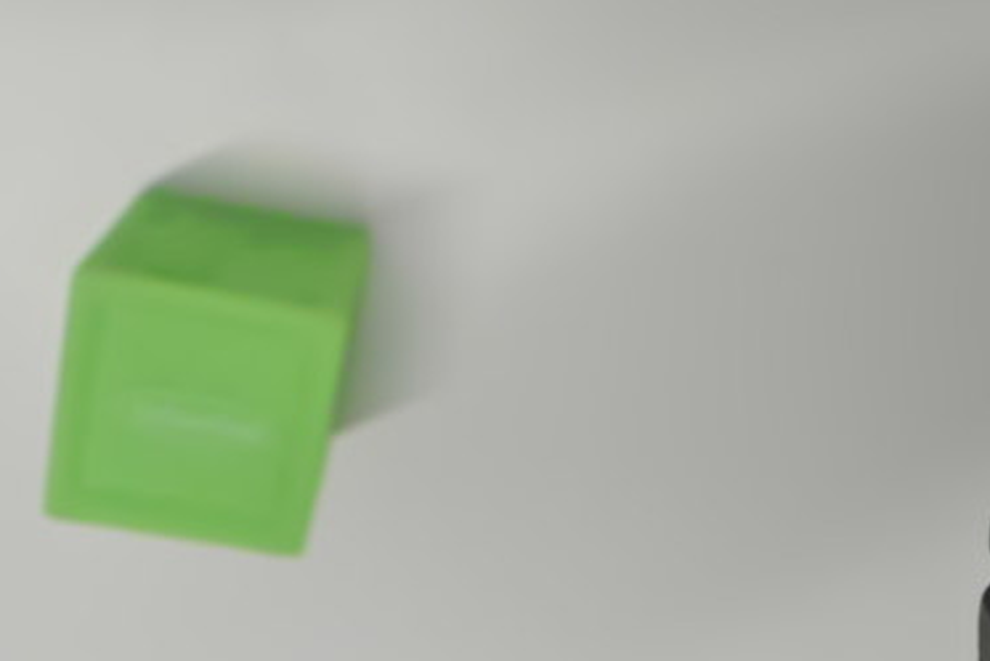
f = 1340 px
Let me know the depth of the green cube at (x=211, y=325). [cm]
Approximately 26.6 cm
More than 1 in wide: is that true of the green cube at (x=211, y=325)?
Yes
